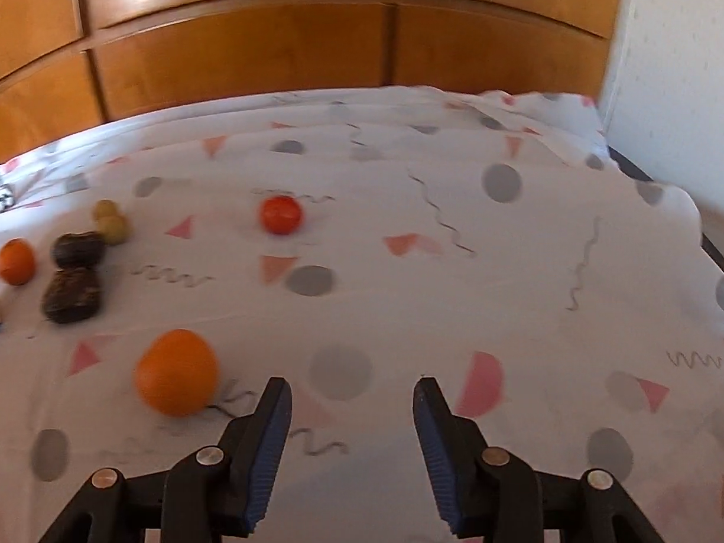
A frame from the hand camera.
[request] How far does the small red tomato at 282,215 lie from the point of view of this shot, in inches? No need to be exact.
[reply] About 9 inches.
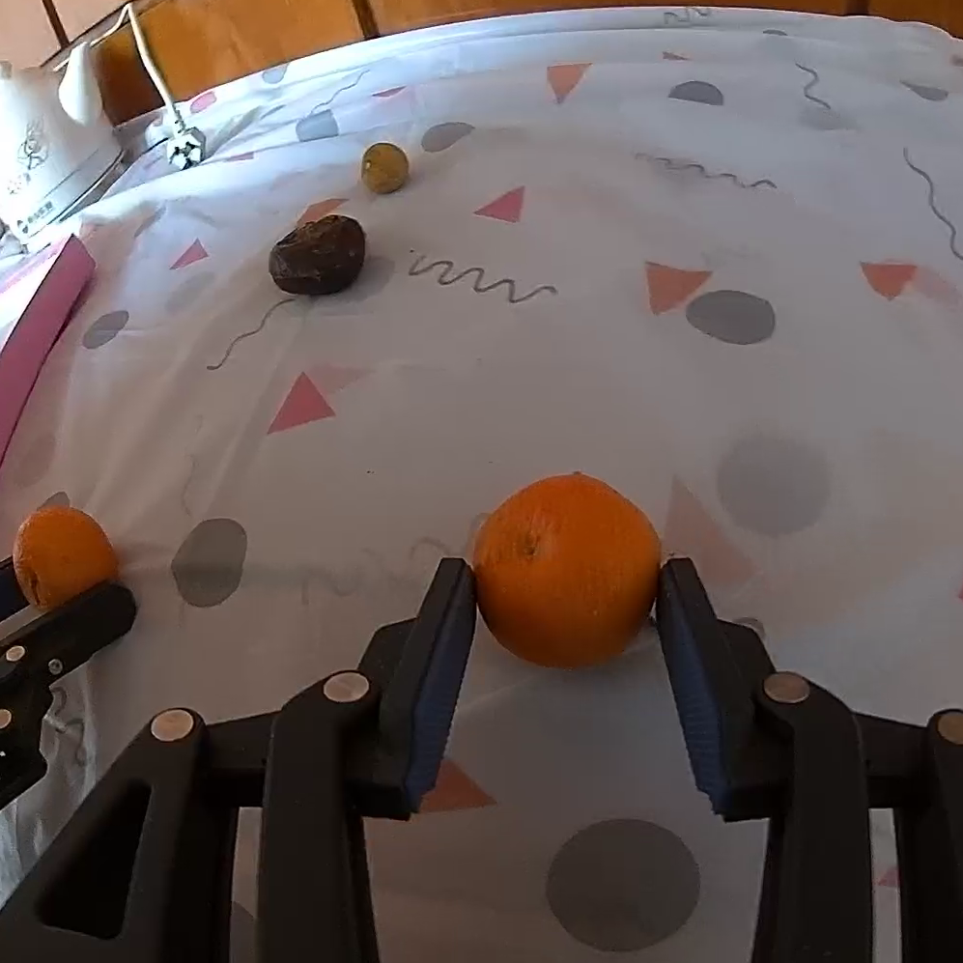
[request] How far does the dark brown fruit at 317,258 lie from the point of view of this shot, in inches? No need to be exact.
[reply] About 9 inches.
